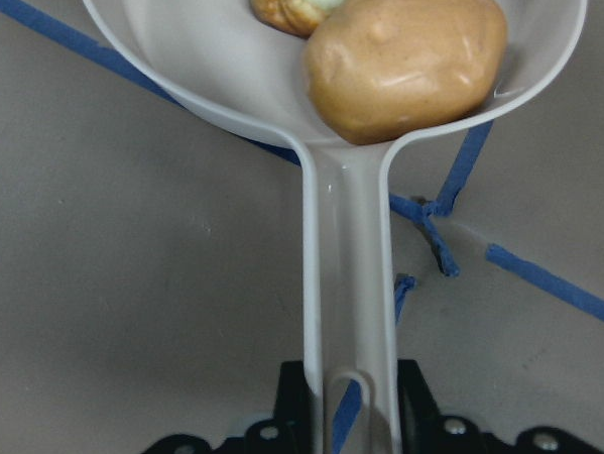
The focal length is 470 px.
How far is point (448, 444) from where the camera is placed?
0.340ft

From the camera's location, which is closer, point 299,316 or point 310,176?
point 310,176

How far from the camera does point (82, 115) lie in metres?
0.22

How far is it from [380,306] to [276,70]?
13.7cm

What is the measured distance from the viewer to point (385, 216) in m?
0.16

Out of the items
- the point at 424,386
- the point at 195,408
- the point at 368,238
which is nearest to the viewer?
the point at 424,386

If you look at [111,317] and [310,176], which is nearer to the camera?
[310,176]

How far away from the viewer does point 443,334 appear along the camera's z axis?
0.750 feet

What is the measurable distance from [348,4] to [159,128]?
0.341 ft

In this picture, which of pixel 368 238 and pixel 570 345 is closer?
pixel 368 238

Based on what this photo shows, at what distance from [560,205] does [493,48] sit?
0.302ft

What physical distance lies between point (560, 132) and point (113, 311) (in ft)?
0.79

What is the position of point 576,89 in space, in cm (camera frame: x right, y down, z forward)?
(14.7, -7.4, 24.6)

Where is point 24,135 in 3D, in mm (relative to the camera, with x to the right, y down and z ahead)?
(-129, -42, 219)

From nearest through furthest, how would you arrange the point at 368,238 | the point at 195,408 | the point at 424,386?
the point at 424,386 < the point at 368,238 < the point at 195,408

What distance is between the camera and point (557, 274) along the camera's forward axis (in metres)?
0.24

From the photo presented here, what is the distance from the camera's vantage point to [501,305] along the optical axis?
23.2 cm

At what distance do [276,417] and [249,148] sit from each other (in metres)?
0.14

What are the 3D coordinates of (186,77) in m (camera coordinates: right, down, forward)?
(-0.056, -0.072, 0.225)

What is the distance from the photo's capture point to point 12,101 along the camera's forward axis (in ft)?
0.72

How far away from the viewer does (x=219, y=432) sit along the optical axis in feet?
0.71

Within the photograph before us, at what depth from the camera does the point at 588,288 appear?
0.24 m

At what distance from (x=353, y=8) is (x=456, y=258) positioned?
12.7 centimetres
